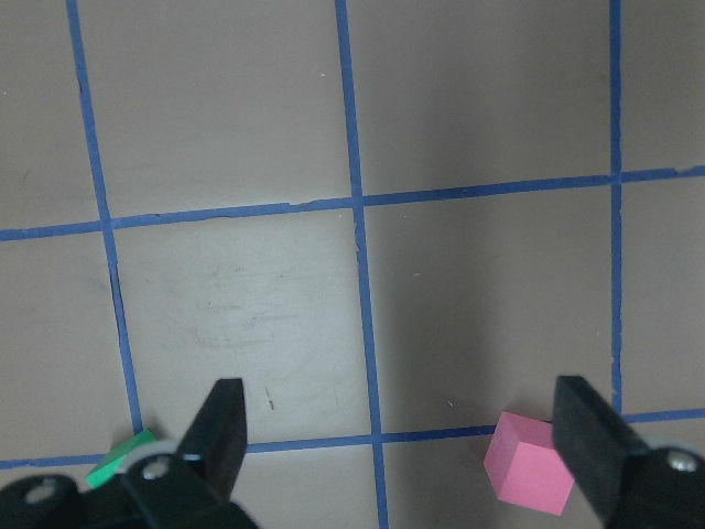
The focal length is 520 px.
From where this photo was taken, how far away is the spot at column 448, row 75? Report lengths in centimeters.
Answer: Approx. 46.2 centimeters
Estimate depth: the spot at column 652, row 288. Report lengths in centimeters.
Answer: Approx. 48.9 centimeters
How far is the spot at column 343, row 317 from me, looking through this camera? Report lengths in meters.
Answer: Approx. 0.498 meters
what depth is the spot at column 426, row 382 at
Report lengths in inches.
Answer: Approx. 20.0 inches
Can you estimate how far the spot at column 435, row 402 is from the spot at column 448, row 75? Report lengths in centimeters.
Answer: Approx. 31.0 centimeters
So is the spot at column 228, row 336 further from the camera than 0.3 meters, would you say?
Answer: Yep
